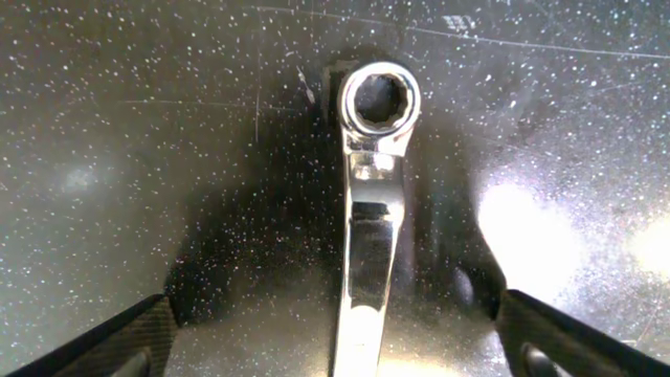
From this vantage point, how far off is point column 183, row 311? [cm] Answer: I'd say 10.0cm.
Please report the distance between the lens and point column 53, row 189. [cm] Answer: Roughly 9.2cm from the viewpoint.
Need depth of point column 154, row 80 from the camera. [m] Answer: That's 0.086m.
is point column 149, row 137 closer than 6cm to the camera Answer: No.
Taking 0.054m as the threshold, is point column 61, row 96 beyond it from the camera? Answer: Yes.
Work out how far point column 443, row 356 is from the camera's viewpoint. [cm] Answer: Estimated at 10.2cm.
